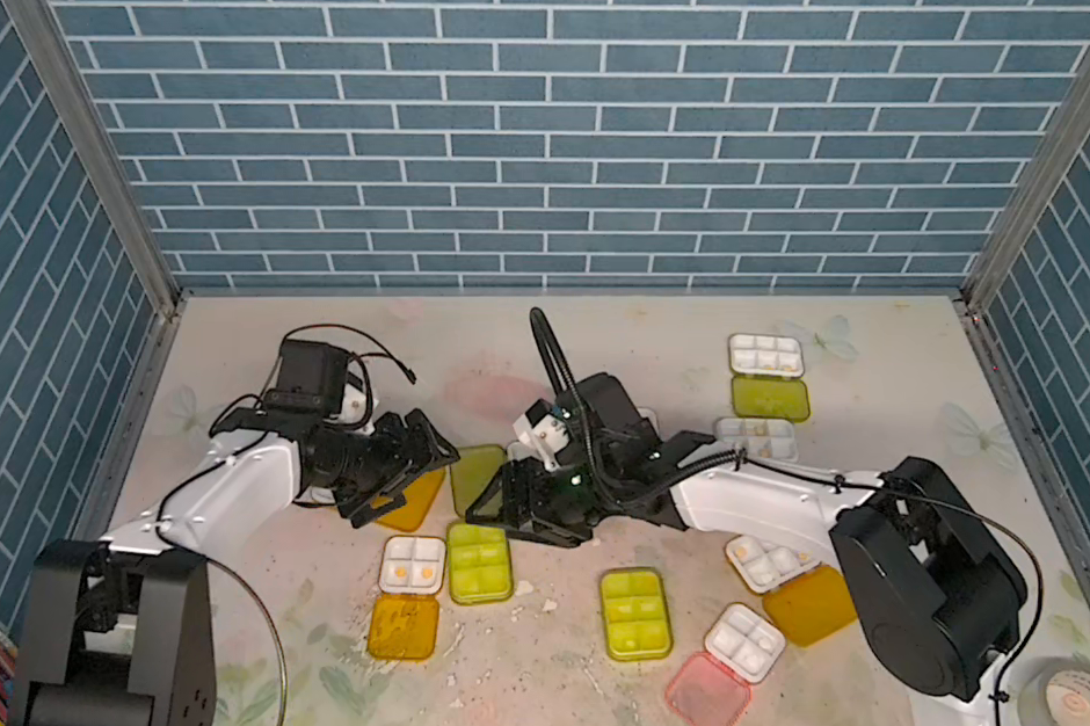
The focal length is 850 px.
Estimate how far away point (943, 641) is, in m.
0.53
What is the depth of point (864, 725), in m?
0.86
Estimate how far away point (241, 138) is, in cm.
107.5
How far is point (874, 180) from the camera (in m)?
1.12
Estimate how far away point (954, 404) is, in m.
1.12
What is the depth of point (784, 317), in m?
1.22
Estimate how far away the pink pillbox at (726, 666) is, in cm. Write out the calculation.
Actual size ~ 14.5 cm
Endpoints: (689, 724), (763, 608)
Size in the image = sqrt((763 - 689)**2 + (724 - 608)**2) = 138 px
Depth = focal length * actual size / size in the image = 850 * 14.5 / 138 = 89.3 cm
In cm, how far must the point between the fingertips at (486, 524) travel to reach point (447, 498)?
11.5
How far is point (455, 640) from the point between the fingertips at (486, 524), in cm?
12.7
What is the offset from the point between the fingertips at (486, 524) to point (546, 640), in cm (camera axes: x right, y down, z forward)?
6.5, 12.4, -0.1
